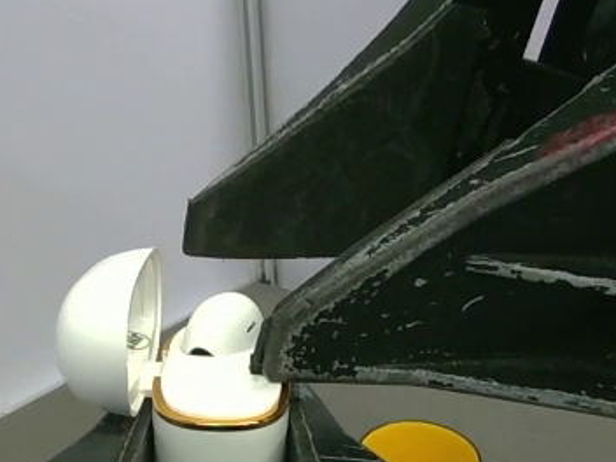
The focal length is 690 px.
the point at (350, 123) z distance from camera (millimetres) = 149
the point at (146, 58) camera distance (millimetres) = 863
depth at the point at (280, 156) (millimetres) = 147
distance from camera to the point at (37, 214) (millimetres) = 757
